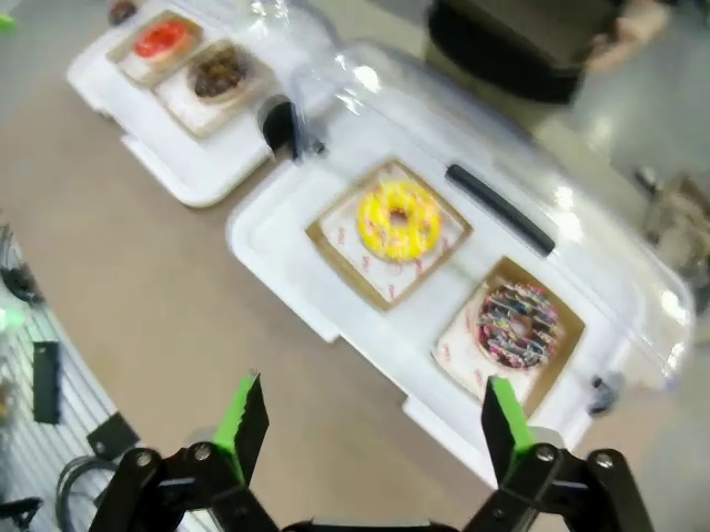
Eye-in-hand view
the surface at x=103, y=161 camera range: 0.506m
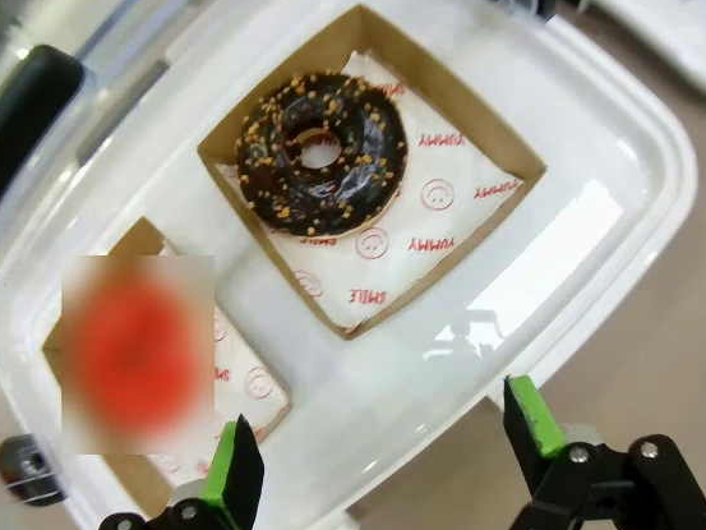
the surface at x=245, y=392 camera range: 0.249m
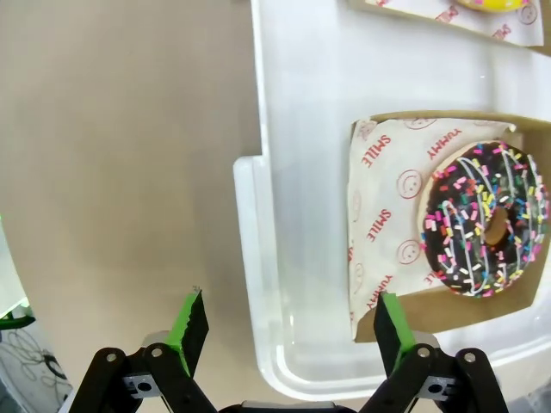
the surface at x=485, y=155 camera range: 0.141m
